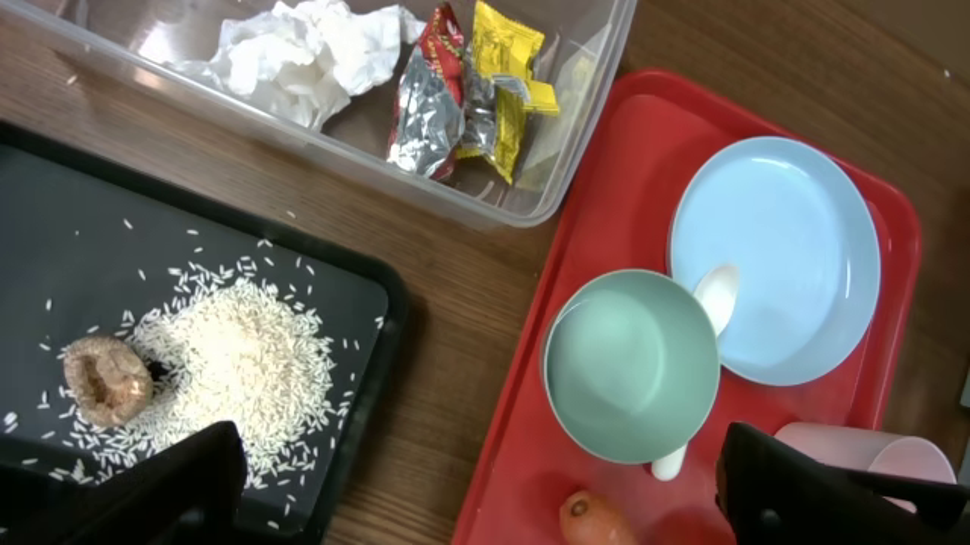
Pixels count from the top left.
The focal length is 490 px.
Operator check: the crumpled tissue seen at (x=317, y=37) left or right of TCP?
Measured against the claw, the crumpled tissue seen at (x=317, y=37) lies left.

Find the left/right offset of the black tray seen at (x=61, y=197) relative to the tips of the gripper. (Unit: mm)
The left/right gap between the gripper fingers and the black tray seen at (x=61, y=197) measures 246mm left.

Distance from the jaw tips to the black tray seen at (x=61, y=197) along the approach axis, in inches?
Along the tool axis, the black tray seen at (x=61, y=197) sits beyond the tool tip by 7.9in.

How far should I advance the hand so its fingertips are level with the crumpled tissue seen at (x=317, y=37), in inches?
The approach-axis offset between the TCP and the crumpled tissue seen at (x=317, y=37) is 8.9in.

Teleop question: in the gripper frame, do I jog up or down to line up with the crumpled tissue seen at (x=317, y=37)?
In the gripper's own frame, the vertical direction toward the crumpled tissue seen at (x=317, y=37) is up.

